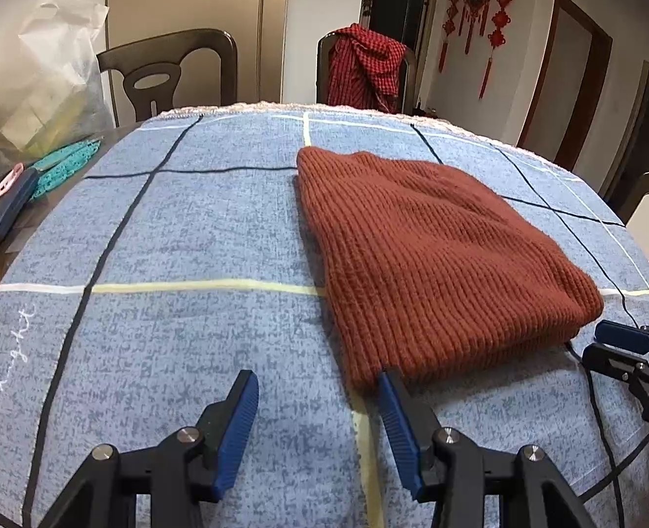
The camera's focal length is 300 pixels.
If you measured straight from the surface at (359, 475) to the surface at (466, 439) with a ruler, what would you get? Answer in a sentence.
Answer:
In the real scene, the surface at (359, 475) and the surface at (466, 439) are separated by 55 mm, point to point.
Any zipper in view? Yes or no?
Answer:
No
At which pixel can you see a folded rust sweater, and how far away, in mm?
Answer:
(423, 259), 150 mm
